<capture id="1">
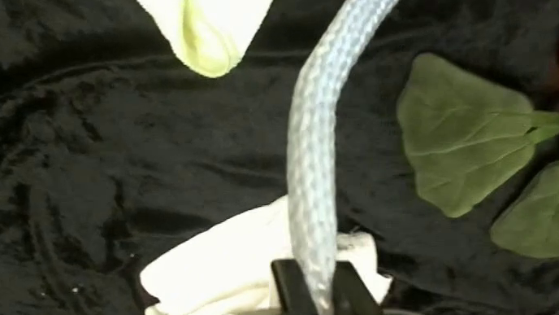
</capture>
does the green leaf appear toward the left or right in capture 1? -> Right
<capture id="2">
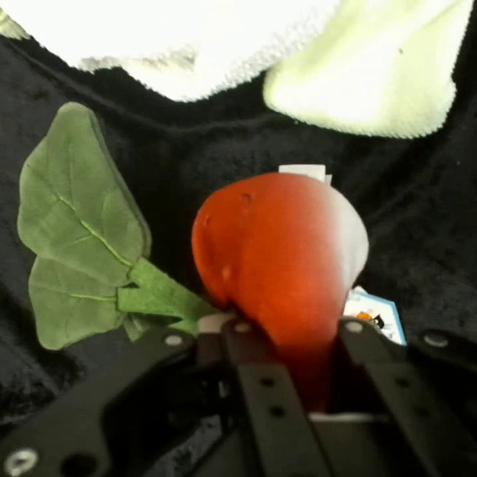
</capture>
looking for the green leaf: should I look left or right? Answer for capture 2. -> Left
